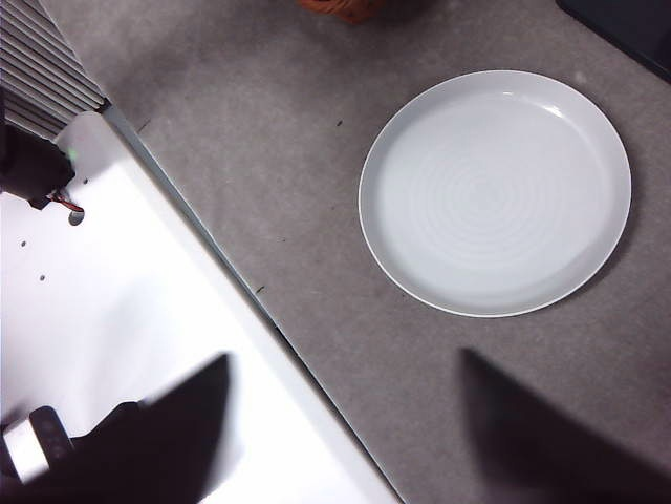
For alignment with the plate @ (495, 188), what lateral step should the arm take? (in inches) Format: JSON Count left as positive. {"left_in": -4.4}
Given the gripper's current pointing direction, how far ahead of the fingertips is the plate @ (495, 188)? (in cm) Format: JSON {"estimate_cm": 23.9}
